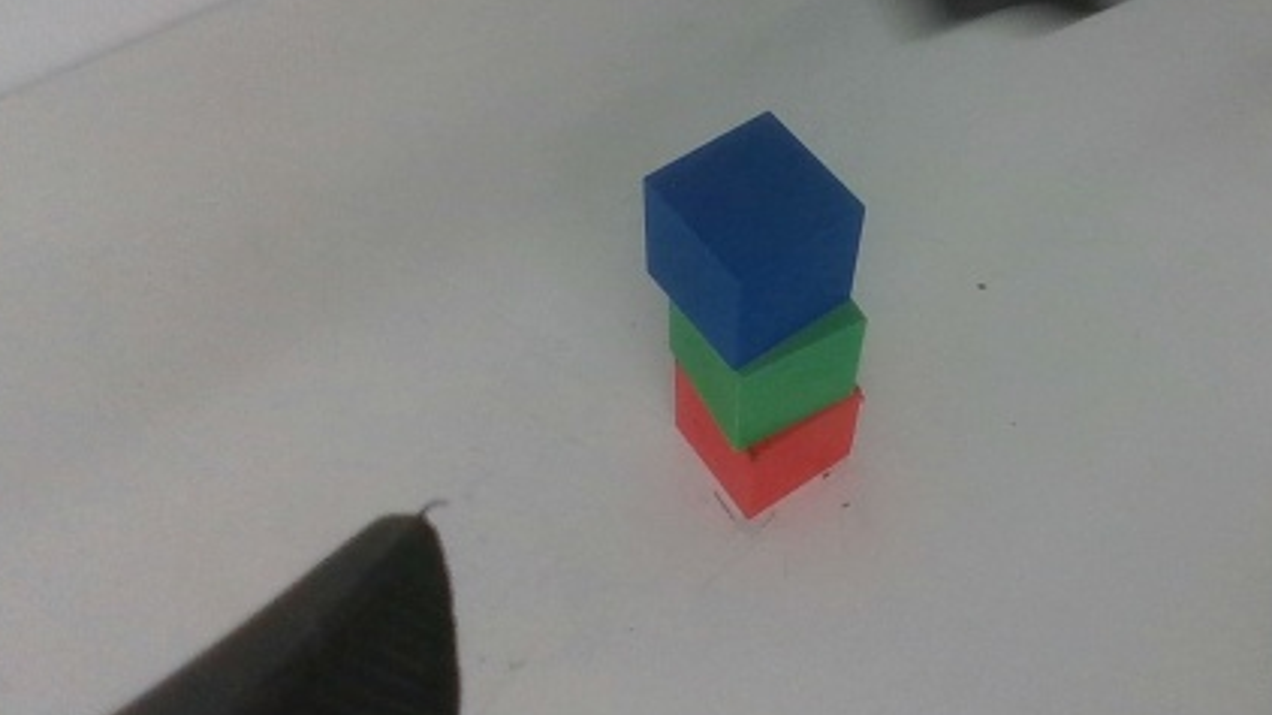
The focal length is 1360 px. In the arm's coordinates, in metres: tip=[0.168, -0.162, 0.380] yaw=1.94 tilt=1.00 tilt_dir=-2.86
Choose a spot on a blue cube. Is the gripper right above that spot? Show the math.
Blue cube: at (752, 236)
Spot straight below the gripper: below the image
Gap right in the image ≈ 0.003 m
Gap up in the image ≈ 0.207 m
Image right, in the arm's axes = (cos(yaw), sin(yaw)) = (cos(1.94), sin(1.94)) = (-0.361, 0.933)
Image up, in the arm's axes = (-sin(yaw), cos(yaw)) = (-0.933, -0.361)
Move = gap right × image right + gap up × image up = 0.003 × (-0.361, 0.933) + 0.207 × (-0.933, -0.361) = (-0.194, -0.072) m
Goal = tip + move = (0.168, -0.162) + (-0.194, -0.072) = (-0.026, -0.234) m
Length of the move = √((-0.194)² + (-0.072)²) = 0.207 m
Lined up (within 0.02 m)? 0.207 ≥ 0.02, so no
